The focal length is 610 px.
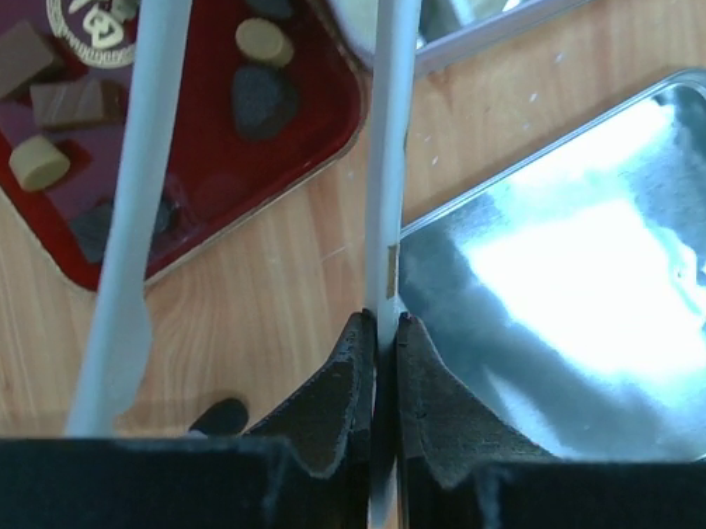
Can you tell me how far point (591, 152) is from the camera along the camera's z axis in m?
0.28

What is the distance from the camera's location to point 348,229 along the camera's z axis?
0.29m

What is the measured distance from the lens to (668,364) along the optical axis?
0.29 metres

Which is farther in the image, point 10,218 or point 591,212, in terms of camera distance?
point 10,218

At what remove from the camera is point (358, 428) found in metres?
0.08

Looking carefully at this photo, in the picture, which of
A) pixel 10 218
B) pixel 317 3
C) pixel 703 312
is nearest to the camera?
pixel 317 3

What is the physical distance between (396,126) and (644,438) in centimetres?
25.9

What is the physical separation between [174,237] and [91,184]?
0.156ft

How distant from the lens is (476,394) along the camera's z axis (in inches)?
11.85

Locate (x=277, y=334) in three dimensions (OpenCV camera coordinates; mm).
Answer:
(-37, 35, 306)

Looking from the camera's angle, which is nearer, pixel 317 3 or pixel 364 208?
pixel 317 3

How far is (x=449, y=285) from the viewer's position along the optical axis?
293 millimetres

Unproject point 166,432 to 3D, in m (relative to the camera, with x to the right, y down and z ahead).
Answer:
(-0.095, 0.087, 0.319)

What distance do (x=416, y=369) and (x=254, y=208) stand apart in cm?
19.8

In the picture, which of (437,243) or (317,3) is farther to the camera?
(437,243)

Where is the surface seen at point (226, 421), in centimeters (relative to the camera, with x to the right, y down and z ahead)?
(-6.0, 7.5, 29.6)

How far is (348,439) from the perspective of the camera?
77 millimetres

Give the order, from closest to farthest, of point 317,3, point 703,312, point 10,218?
point 317,3, point 703,312, point 10,218

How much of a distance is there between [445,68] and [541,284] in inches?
4.44

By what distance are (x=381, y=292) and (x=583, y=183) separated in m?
0.19

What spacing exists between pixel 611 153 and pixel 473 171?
0.07 meters

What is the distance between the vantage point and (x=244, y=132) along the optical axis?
0.28m

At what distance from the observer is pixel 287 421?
8.5 cm
